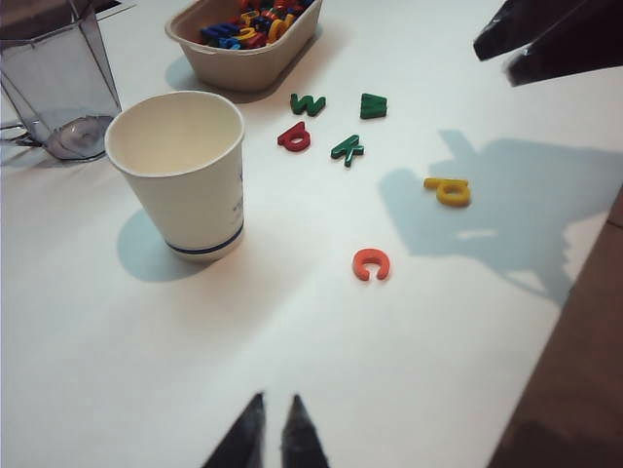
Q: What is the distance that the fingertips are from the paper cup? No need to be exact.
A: 22 cm.
